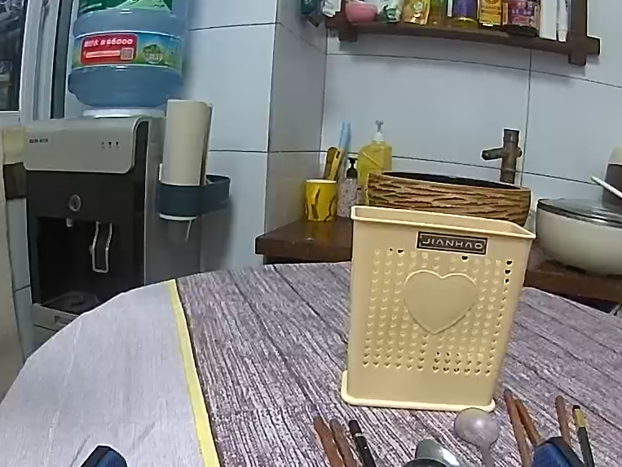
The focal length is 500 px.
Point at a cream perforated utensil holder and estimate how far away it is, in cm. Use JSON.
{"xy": [433, 282], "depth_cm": 36.7}
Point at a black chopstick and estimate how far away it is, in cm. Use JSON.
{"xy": [356, 430], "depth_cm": 36.1}
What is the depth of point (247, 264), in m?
1.156
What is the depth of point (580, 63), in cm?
114.7
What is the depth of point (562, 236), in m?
0.928
